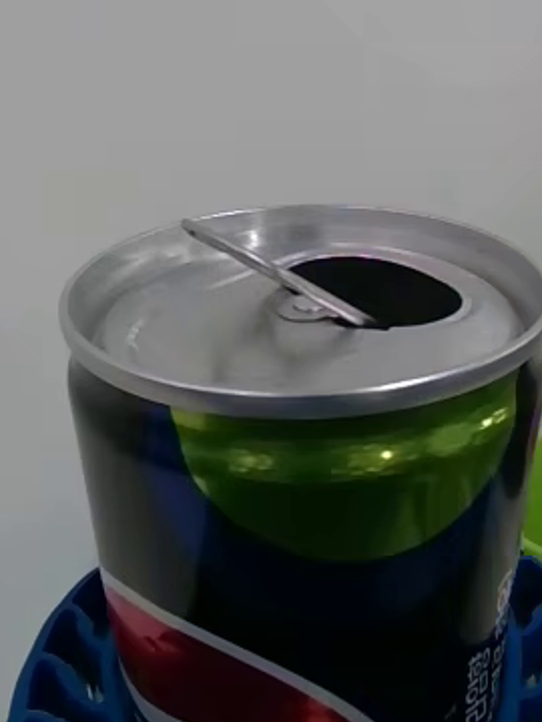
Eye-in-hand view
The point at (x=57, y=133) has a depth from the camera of 30.8 centimetres.
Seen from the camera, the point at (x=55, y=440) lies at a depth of 35.7 centimetres.
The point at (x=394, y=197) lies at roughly 37.7 centimetres from the camera.
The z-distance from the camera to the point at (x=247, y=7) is 31.7 centimetres.
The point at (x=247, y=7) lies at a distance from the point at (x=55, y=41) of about 7.9 centimetres.
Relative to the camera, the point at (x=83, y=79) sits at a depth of 30.3 centimetres.
